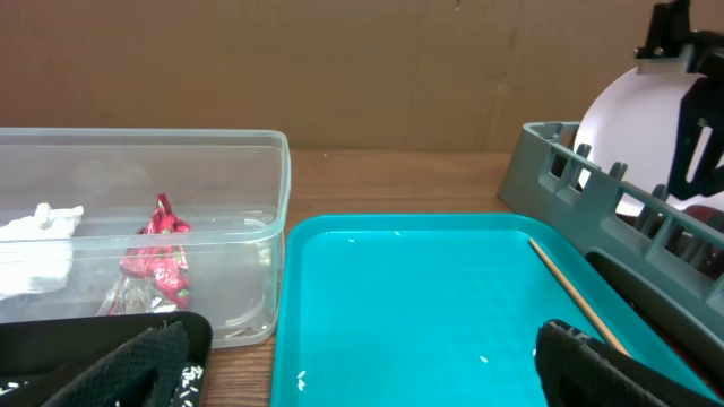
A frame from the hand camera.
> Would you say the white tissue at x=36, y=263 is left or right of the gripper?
Left.
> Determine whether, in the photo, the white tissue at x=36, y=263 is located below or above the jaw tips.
Above.
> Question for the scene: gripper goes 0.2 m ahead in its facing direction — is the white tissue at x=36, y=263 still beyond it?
No.
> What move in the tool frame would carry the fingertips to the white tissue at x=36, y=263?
Left by 0.192 m / down by 0.053 m / forward by 0.105 m.
